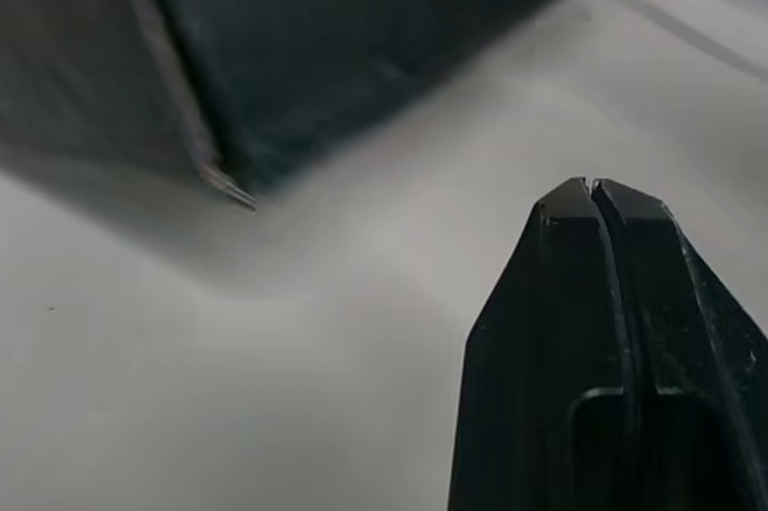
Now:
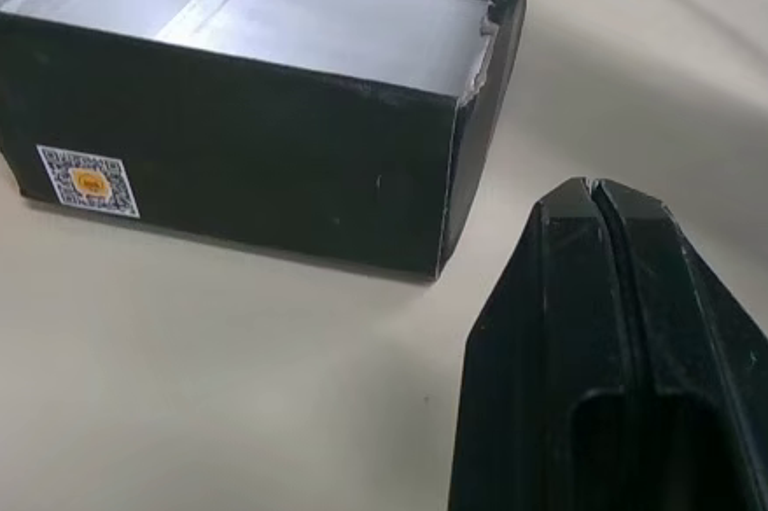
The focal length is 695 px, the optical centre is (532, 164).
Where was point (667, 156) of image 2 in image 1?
out of view
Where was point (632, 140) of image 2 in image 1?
[750, 94]
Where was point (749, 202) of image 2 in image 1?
out of view
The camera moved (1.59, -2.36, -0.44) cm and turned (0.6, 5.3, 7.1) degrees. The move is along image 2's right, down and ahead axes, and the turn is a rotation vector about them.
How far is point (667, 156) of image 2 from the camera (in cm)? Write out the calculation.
Same point in image 1: out of view, so can't triangulate
Depth by eye ≈ 27.9 cm
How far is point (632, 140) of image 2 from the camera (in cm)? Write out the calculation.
Same point in image 1: (750, 94)
Lens distortion: small
With the camera's turn undone = (750, 94) rotated by (-0.6, -5.3, -7.1) degrees = (672, 81)
Parallax in y = 81 − 140 = -59 px
Pixels from centre = 81 − 164 = -83 px
Depth = (focal length × move down − pixels from centre × move ahead) ÷ parallax = (695 × (-2.36) − (-83) × (-0.44)) ÷ (-59) = (-1640.2 − 36.52) ÷ (-59) = -1676.72 ÷ (-59) = 28.4 cm
